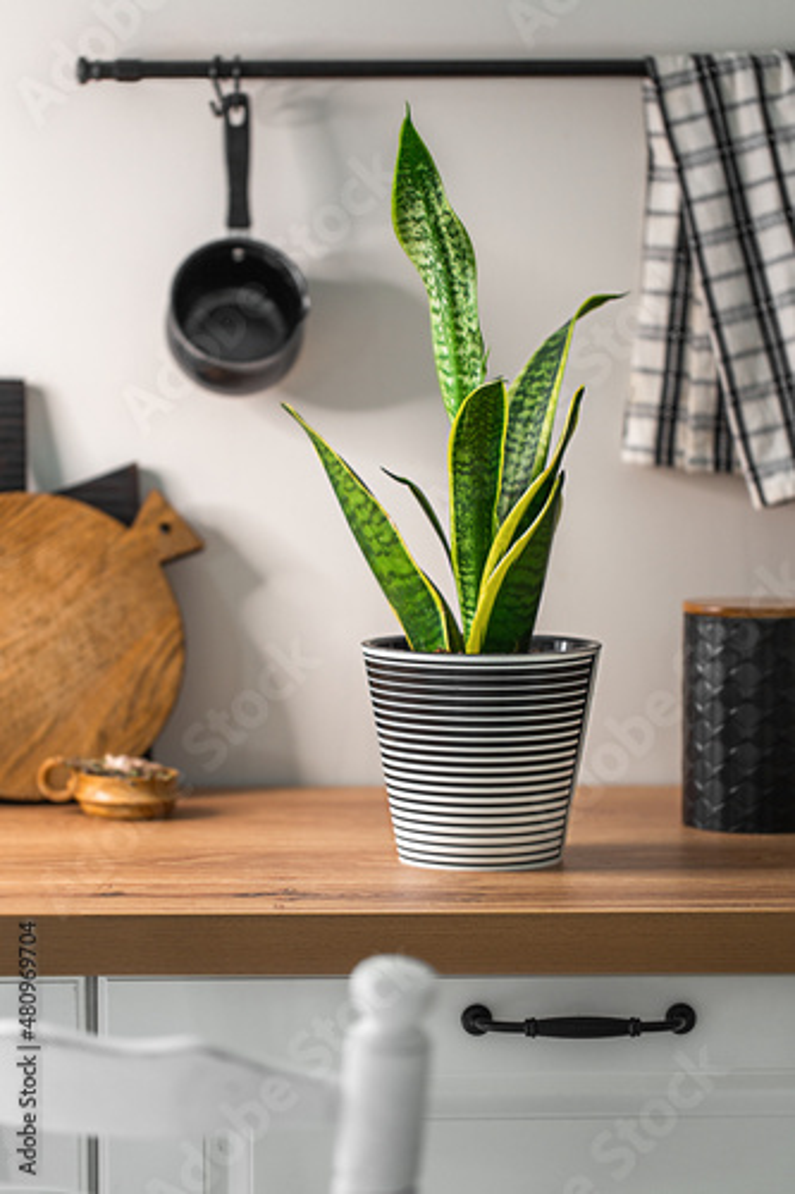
Q1. Need to know how long the black saucepan is before moving on.
A1. 0.26 m

Q2. camera to the potted snake plant distance pls
A2. 1.60 m

Q3. Which is at less depth: the black saucepan or the snake plant leaf at (x=440, y=266)?
A3. the snake plant leaf

Q4. Can I get the width of the black and white striped pot?
A4. 0.16 m

